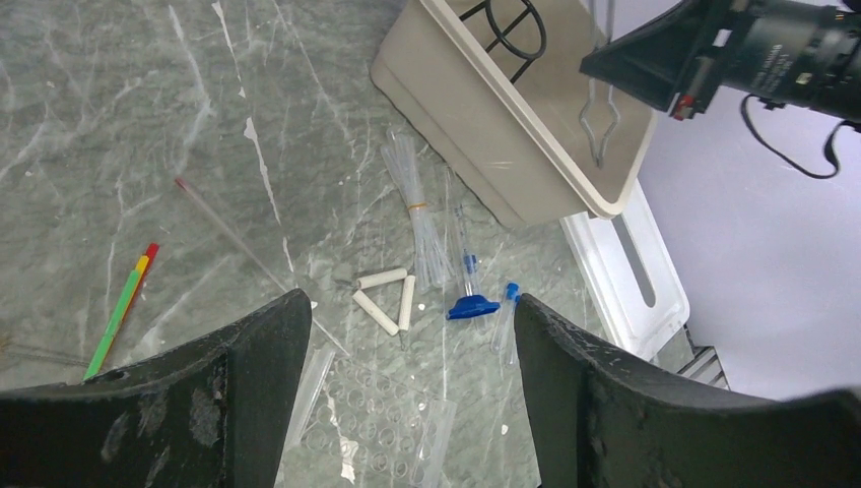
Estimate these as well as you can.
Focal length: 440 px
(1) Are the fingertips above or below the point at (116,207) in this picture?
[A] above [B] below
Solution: [B] below
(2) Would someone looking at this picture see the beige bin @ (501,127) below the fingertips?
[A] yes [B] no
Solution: [B] no
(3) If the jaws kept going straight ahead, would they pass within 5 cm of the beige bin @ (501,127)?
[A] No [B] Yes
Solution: [A] No
